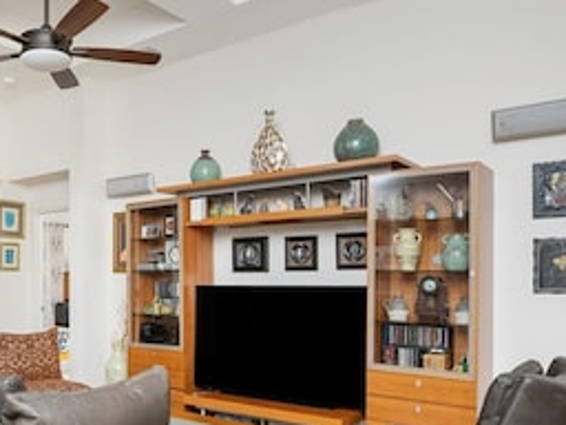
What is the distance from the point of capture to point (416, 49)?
449cm

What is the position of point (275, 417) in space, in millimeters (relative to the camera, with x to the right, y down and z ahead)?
(-68, 1396, 4148)

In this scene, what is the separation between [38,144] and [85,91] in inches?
32.1

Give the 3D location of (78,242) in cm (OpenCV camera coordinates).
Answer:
(-190, 27, 540)

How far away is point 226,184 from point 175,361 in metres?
1.45

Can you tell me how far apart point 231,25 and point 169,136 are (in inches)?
43.5

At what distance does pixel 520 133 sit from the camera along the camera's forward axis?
410 centimetres

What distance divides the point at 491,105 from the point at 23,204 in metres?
4.58

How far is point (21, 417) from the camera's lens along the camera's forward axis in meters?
1.54

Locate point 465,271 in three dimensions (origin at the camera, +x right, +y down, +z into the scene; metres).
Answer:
(1.02, 0.37, 4.00)

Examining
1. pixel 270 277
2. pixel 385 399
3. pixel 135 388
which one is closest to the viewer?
pixel 135 388

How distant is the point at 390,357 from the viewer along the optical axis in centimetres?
407

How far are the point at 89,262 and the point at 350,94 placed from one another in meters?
2.63

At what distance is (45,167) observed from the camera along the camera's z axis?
5.83m

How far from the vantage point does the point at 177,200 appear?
486 cm

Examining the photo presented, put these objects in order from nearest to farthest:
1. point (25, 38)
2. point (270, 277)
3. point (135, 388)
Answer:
point (135, 388) < point (25, 38) < point (270, 277)

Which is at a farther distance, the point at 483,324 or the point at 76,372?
the point at 76,372

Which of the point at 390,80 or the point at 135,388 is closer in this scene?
the point at 135,388

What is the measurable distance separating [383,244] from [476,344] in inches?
31.7

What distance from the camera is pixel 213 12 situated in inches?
178

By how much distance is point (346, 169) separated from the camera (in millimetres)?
4228

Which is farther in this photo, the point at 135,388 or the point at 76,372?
the point at 76,372

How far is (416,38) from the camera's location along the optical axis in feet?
14.7
